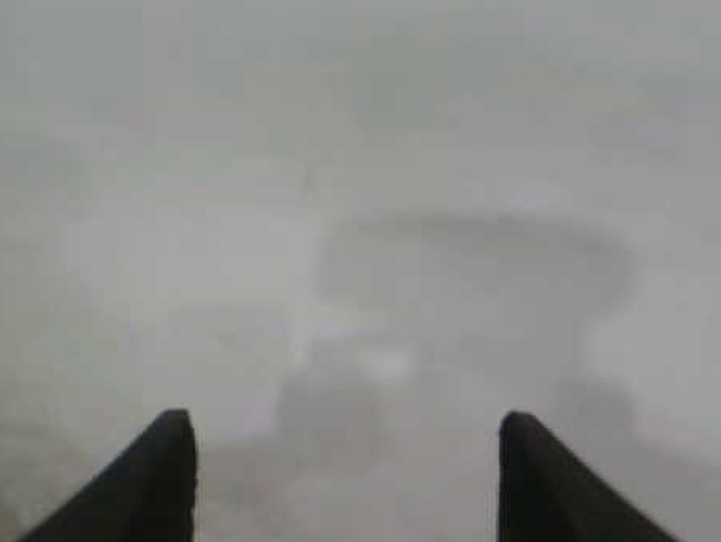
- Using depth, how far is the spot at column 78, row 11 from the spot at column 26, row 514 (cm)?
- Approx. 15.1 centimeters.
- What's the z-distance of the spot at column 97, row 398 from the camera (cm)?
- Approx. 23.5 centimeters.
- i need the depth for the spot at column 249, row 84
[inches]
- Approx. 9.5 inches.
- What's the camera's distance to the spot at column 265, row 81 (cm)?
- Approx. 23.9 centimeters.
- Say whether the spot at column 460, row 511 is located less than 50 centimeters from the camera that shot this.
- Yep.
